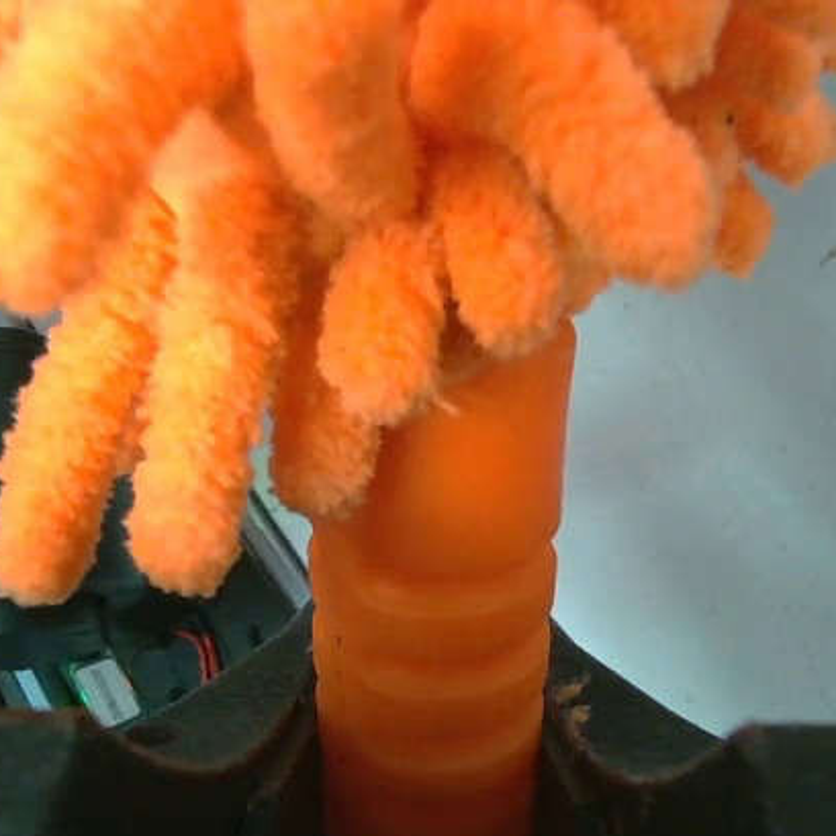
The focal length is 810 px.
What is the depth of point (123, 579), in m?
0.216
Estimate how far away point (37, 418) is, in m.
0.061
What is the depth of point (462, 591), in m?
0.076
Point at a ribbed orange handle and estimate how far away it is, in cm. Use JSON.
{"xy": [432, 583], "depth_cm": 7.5}
